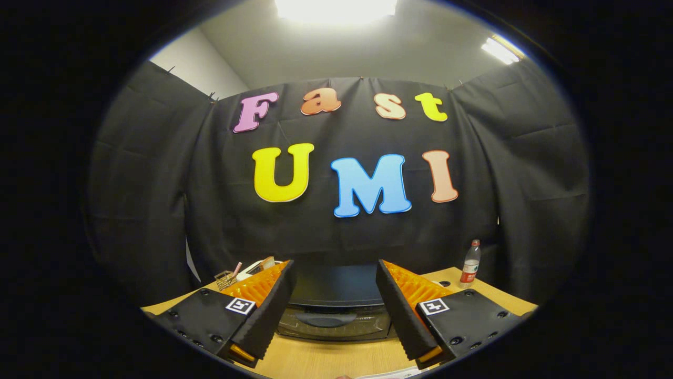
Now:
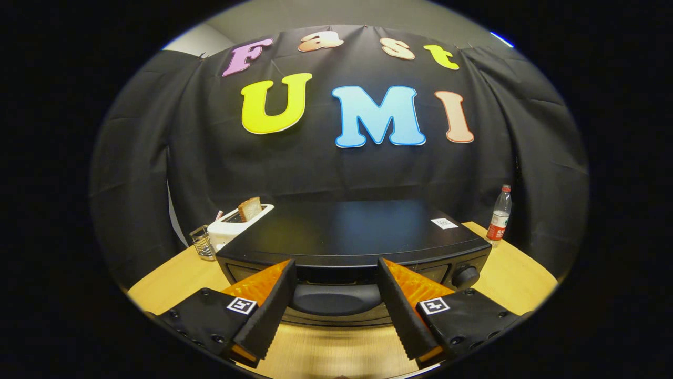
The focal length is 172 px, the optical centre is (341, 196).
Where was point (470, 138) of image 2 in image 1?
[454, 195]
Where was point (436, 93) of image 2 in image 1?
[423, 155]
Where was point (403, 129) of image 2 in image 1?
[391, 199]
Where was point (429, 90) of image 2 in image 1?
[417, 153]
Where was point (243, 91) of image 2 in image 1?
[254, 156]
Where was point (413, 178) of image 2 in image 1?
[400, 239]
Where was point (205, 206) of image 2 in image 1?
[223, 255]
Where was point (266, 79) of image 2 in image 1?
[274, 145]
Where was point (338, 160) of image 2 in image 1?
[336, 227]
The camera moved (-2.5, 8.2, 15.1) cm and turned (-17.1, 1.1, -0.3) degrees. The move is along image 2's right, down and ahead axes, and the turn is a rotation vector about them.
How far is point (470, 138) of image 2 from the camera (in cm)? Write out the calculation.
In image 1: (454, 195)
Lens distortion: too large to triangulate
Depth ≈ 61.3 cm
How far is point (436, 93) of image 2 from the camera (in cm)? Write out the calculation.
In image 1: (423, 155)
Lens distortion: too large to triangulate
Depth ≈ 58.5 cm
